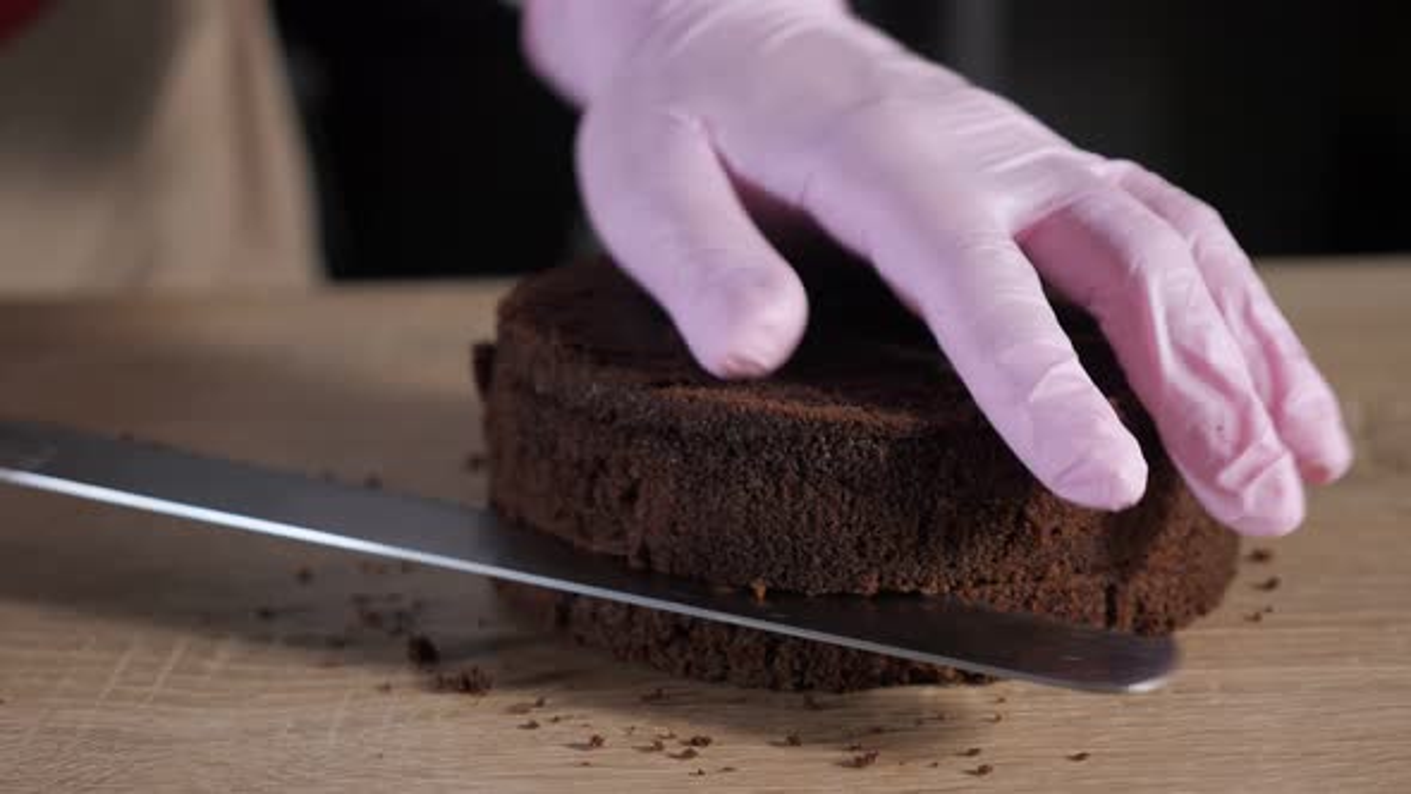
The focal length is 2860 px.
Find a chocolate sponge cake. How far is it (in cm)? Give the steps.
Pixel: (807, 477)
Opposite edges: (491, 412), (1230, 570)
Size in pixels = √((1230 - 491)² + (570 - 412)²) = 756 px
Actual size ≈ 15.5 cm
Depth = focal length · actual size / size in pixels = 2860 · 15.5 / 756 = 58.6 cm
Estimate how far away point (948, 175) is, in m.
0.600
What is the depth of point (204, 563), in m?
0.654
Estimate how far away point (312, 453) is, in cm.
72.7
